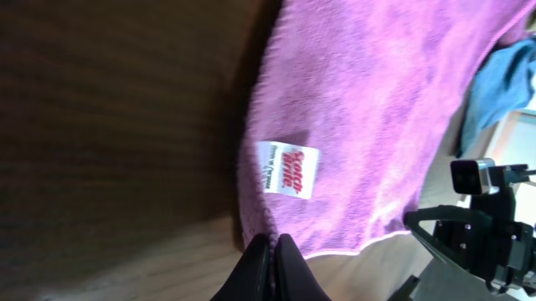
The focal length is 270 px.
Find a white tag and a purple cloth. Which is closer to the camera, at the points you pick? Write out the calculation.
White tag: at (289, 161), depth: about 11.6 cm
Purple cloth: at (373, 62), depth: about 13.6 cm
Depths: 11.6 < 13.6
Answer: white tag
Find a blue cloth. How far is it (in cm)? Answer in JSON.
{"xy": [501, 92], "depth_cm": 43.7}
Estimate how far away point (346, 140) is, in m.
0.143
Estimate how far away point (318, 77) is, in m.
0.111
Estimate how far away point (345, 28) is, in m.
0.111
